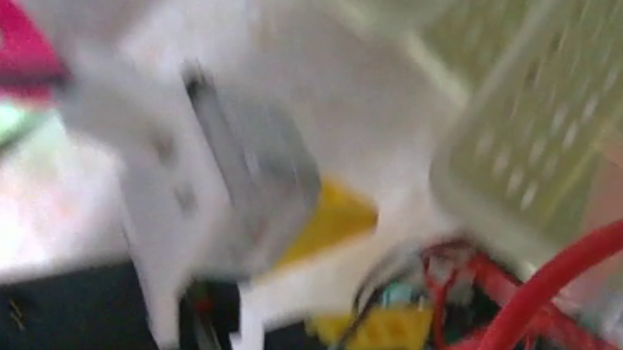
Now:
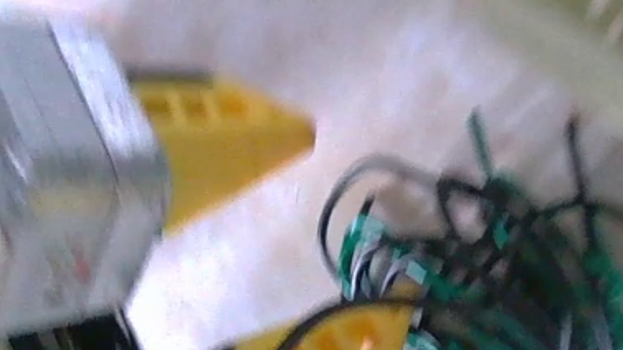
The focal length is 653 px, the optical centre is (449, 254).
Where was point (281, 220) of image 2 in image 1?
[293, 291]
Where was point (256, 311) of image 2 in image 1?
out of view
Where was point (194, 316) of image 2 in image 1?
out of view
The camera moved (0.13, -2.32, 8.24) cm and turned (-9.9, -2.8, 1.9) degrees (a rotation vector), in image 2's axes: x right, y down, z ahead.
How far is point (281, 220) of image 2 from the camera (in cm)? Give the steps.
Same point in image 1: (293, 291)
Lens distortion: small
With the camera's turn undone = (293, 291) rotated by (9.9, 2.8, -1.9) degrees = (325, 183)
Disparity in x = 325 - 281 = 44 px
Pixels from centre = 325 - 449 = -124 px
Depth = (focal length * move right - pixels from centre * move ahead) / disparity = (653 * 0.13 - (-124) * 8.24) / 44 = (84.89 - (-1021.76)) / 44 = 1106.65 / 44 = 25.2 cm
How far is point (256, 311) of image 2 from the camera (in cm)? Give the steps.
Same point in image 1: out of view, so can't triangulate
Depth ~ 25.4 cm
